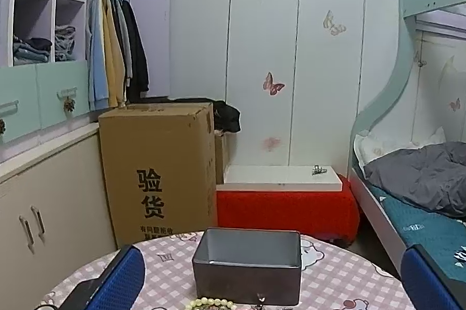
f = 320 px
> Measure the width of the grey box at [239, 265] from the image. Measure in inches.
about 5.5 inches
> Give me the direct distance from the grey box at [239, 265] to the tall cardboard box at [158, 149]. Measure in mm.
about 913 millimetres
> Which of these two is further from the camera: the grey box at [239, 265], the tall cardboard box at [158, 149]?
the tall cardboard box
